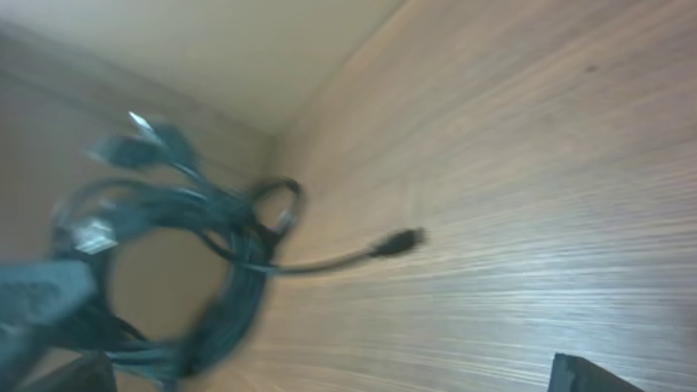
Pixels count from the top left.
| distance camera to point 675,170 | 21.4 cm |
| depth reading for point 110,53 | 88.7 cm |
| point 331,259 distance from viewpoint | 51.6 cm |
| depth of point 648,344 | 19.5 cm |
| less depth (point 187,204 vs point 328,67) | Point 187,204 |
